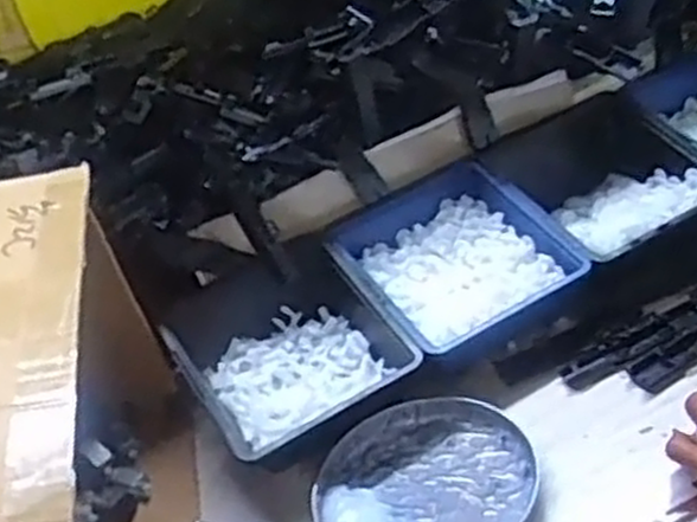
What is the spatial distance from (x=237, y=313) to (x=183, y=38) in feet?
0.912

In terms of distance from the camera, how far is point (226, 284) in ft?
2.348

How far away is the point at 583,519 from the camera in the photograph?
56.3cm

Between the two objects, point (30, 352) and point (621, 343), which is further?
point (621, 343)

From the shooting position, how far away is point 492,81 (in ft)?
2.446

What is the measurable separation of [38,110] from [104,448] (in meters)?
0.289

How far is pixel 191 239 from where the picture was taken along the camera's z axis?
2.285 ft

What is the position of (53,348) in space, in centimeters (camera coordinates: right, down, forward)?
(-14.8, 4.5, 47.8)

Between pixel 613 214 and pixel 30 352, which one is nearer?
pixel 30 352

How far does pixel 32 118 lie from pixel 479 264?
0.380 metres

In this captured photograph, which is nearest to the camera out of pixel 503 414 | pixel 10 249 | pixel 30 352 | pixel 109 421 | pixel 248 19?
pixel 30 352

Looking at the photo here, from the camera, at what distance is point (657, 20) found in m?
0.791

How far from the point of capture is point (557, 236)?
0.695m

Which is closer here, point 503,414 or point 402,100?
point 503,414

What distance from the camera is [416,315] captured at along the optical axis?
69.8 centimetres

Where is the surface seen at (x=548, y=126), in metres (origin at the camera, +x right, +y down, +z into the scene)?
(0.174, -0.117, 0.805)

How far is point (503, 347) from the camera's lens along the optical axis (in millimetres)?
681

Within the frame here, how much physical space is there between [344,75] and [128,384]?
11.44 inches

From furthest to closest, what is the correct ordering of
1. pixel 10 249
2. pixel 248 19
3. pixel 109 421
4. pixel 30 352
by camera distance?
pixel 248 19, pixel 109 421, pixel 10 249, pixel 30 352

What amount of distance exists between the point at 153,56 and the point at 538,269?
396 millimetres

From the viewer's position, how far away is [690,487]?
1.829ft

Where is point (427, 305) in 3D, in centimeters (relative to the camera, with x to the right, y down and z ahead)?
(6.0, 3.4, 70.1)

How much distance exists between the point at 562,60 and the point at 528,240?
6.05 inches
